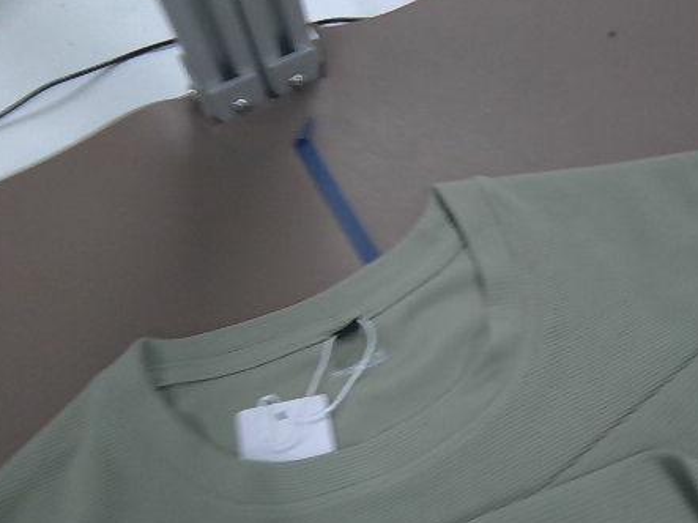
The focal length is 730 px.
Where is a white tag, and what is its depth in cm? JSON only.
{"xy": [273, 435], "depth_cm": 32.6}
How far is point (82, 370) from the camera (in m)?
0.341
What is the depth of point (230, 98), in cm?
37.8
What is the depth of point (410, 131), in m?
0.389
